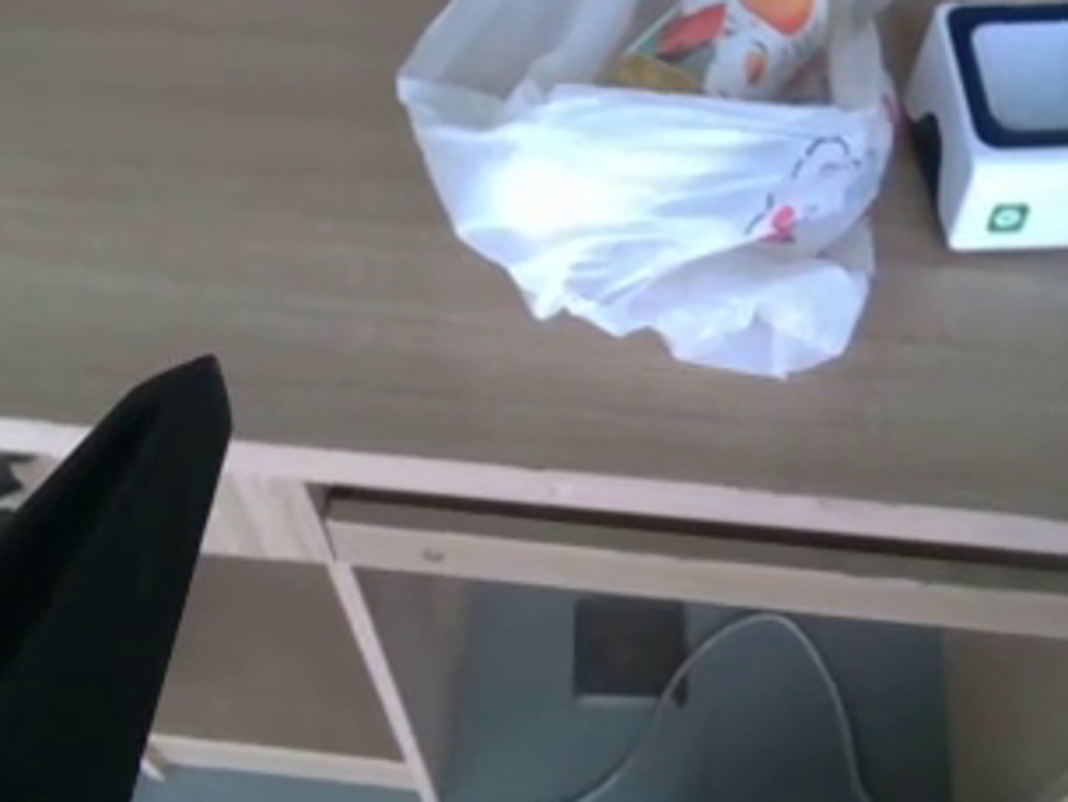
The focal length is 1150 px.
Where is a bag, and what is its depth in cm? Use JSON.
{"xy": [642, 120], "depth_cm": 43.2}
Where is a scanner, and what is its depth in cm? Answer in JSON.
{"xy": [1038, 120], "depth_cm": 53.4}
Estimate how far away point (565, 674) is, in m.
1.181
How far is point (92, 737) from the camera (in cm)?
10.0
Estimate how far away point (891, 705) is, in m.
1.161
